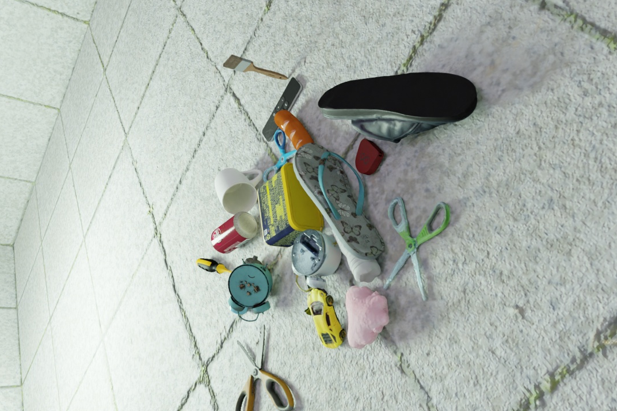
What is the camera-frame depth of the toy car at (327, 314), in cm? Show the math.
Edges: (312, 287), (335, 348)
Real span across the line of sight ≈ 11.1 cm
Span in pixels = √((335 − 312)² + (348 − 287)²) = 65 px
Focal length ≈ 530 px
Distance from the camera = focal length × real span / span in pixels = 530 × 11.1 / 65 = 90.5 cm
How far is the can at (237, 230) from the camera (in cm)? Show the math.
Edges: (212, 246), (255, 219)
Real span across the line of sight ≈ 11.1 cm
Span in pixels = √((255 − 212)² + (246 − 219)²) = 51 px
Distance from the camera = focal length × real span / span in pixels = 530 × 11.1 / 51 = 115.4 cm
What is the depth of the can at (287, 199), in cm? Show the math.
Edges: (283, 164), (321, 230)
Real span across the line of sight ≈ 14.7 cm
Span in pixels = √((321 − 283)² + (230 − 164)²) = 76 px
Distance from the camera = focal length × real span / span in pixels = 530 × 14.7 / 76 = 102.5 cm
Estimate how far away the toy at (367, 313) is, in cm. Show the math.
Edges: (362, 286), (362, 348)
Real span across the line of sight ≈ 9.7 cm
Span in pixels = 348 − 286 = 62 px
Distance from the camera = focal length × real span / span in pixels = 530 × 9.7 / 62 = 82.9 cm
